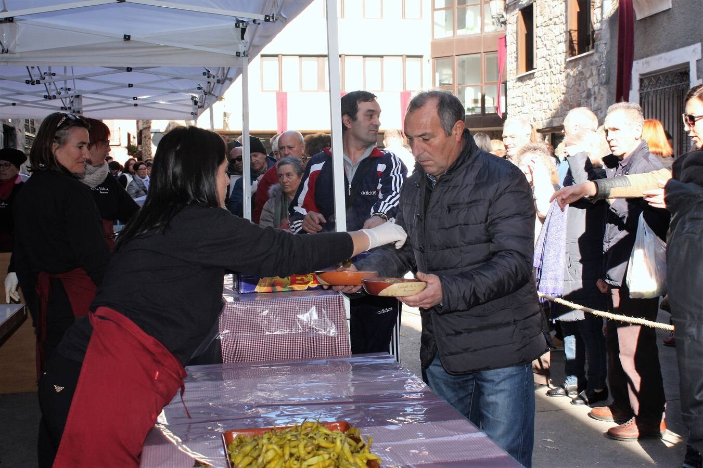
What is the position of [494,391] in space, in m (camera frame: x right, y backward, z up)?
(0.54, -2.55, -0.60)

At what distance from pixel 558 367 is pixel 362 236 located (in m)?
3.97

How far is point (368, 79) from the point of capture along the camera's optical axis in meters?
28.1

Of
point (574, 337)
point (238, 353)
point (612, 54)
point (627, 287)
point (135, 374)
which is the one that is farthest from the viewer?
point (612, 54)

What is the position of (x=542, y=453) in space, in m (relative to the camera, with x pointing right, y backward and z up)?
(1.15, -4.02, -1.32)

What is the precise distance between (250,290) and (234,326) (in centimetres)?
60

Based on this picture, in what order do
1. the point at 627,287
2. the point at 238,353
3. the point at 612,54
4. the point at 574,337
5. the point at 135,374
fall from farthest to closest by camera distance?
the point at 612,54 > the point at 574,337 > the point at 627,287 > the point at 238,353 > the point at 135,374

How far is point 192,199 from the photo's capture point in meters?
2.05

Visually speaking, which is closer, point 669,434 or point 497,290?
point 497,290

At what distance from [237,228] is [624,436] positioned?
313 cm

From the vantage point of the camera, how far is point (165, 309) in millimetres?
2008

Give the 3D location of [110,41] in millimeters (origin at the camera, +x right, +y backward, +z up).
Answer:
(-2009, -5562, 1600)

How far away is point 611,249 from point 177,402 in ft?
9.40

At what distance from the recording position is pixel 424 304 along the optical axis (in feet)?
7.54

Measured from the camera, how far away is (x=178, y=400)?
7.72 feet

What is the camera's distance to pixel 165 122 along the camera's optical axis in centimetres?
3080

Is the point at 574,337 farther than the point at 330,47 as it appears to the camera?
Yes

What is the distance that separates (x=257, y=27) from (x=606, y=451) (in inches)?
150

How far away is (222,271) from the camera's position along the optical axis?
6.98ft

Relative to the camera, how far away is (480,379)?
103 inches

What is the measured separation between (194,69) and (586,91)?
9.52 metres

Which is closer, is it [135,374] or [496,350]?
[135,374]

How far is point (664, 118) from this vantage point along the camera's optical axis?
36.2 feet
